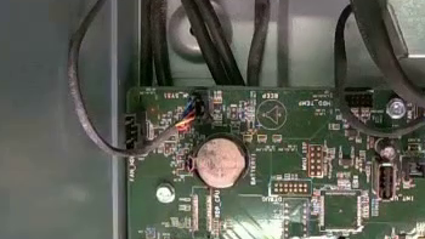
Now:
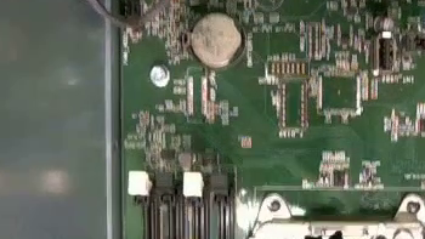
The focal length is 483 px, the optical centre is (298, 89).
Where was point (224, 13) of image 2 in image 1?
[227, 135]
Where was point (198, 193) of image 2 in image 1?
out of view
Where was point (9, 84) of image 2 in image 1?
out of view
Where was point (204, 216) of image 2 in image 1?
out of view
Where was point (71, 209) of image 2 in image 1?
out of view
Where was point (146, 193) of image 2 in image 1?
out of view
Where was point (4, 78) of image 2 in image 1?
out of view
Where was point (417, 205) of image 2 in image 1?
out of view
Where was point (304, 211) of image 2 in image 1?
out of view
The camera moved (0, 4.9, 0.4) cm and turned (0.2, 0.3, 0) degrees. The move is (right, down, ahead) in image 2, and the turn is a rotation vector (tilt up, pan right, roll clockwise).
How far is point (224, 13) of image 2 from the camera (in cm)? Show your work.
Match in image 1: (227, 135)
Lens distortion: small
Without the rotation = (227, 135) rotated by (-0.2, -0.3, 0) degrees = (224, 137)
Parallax in y = 137 − 13 = 124 px
Pixels from centre = 137 − 89 = 48 px
Depth = (focal length × move down − pixels from centre × move ahead) / parallax = (483 × 4.9 − 48 × 0.4) / 124 = (2366.7 − 19.2) / 124 = 2347.5 / 124 = 18.9 cm
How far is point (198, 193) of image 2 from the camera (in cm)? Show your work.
Match in image 1: out of view, so can't triangulate
Estimated depth ≈ 17.8 cm
